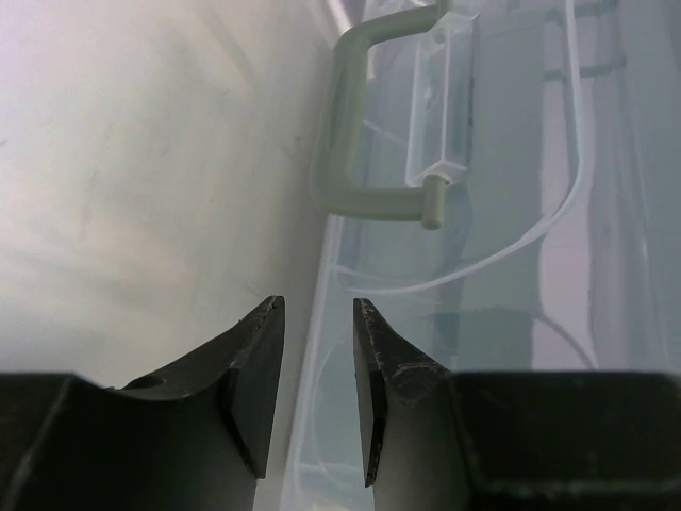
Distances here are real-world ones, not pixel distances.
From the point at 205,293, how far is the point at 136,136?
95 mm

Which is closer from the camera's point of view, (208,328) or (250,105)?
(208,328)

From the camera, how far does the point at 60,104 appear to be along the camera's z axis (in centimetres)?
17.3

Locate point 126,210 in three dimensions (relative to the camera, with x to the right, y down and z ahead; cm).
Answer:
(-10.0, -2.4, 20.2)

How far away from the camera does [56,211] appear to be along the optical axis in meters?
0.173

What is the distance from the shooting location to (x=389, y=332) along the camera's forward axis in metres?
0.108

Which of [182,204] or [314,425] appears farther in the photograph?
[314,425]

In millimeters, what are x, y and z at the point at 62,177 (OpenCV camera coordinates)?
(-114, -35, 174)

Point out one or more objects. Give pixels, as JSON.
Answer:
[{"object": "pale green handle", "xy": [346, 139]}]

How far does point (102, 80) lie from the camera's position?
0.190 metres

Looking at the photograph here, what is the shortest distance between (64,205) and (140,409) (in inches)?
6.51

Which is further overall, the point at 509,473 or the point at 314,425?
the point at 314,425

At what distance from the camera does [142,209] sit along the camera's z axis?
210 millimetres

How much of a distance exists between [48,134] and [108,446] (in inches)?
6.86

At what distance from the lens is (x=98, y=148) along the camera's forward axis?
0.619 ft

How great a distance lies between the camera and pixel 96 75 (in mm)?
187

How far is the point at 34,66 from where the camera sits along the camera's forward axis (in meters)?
0.164

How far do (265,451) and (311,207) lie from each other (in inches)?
10.71
